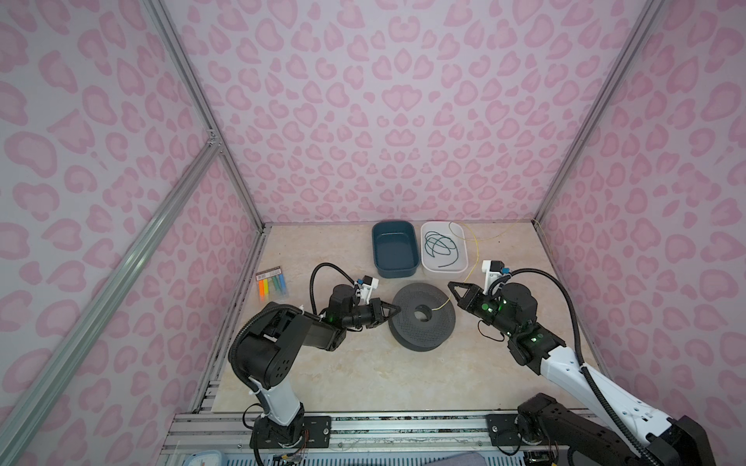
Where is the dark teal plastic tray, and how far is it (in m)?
(394, 242), 1.174 m
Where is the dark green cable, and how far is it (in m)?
(424, 238), 1.133 m
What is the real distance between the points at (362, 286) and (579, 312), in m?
0.767
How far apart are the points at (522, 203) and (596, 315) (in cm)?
49.5
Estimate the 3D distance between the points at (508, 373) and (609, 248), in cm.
49.2
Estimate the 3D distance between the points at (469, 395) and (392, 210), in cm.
73.5
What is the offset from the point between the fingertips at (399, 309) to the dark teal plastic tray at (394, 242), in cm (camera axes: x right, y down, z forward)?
-0.3, -20.9, 29.6
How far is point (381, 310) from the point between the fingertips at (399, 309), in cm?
6.4
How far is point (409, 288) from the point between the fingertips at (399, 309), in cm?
7.6
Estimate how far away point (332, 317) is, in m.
0.759
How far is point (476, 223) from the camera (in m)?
1.248
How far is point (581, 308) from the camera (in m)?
1.001
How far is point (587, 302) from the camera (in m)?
0.984
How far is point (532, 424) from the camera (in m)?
0.653
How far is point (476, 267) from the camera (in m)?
1.095
